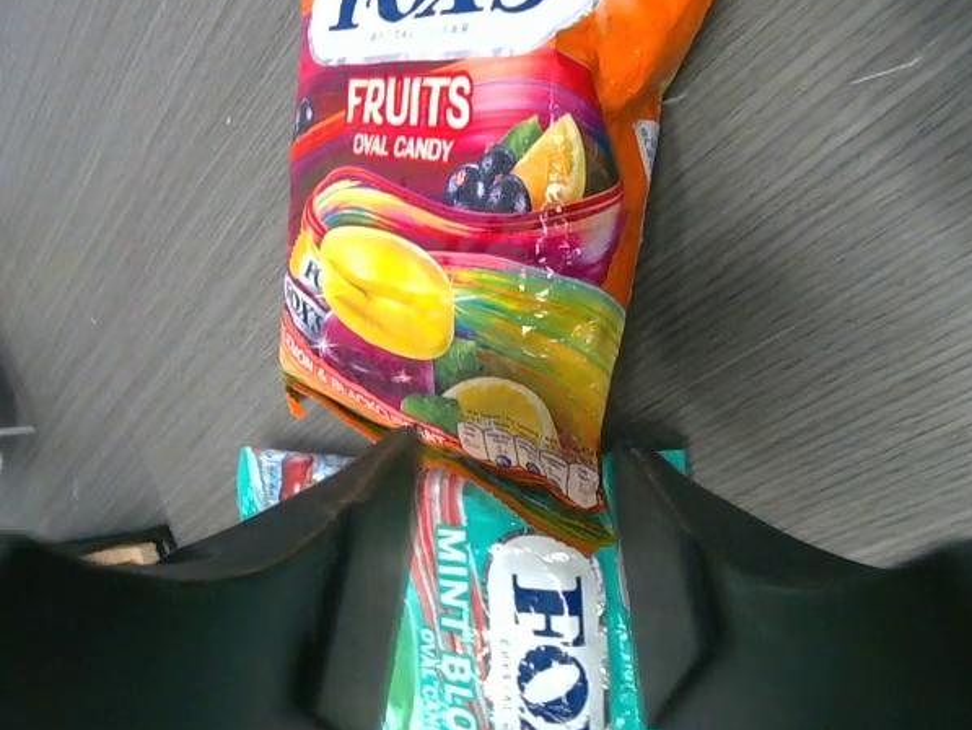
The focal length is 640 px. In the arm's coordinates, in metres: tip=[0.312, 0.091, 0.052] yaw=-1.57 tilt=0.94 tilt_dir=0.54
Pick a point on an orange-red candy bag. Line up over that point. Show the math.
Orange-red candy bag: pixel (476, 140)
Where the gripper would land: (518, 444)
Gap right in the image ≈ -0.005 m
Gap up in the image ≈ 0.068 m
Image right, in the arm's axes = (cos(yaw), sin(yaw)) = (cos(-1.57), sin(-1.57)) = (0.001, -1.000)
Image up, in the arm's axes = (-sin(yaw), cos(yaw)) = (1.000, 0.001)
Move = gap right × image right + gap up × image up = -0.005 × (0.001, -1.000) + 0.068 × (1.000, 0.001) = (0.068, 0.005) m
New position = tip + move = (0.312, 0.091) + (0.068, 0.005) = (0.380, 0.096) m
Length of the move = √(0.068² + 0.005²) = 0.068 m
Lined up before the move (within 0.02 m)? 0.068 ≥ 0.02, so no
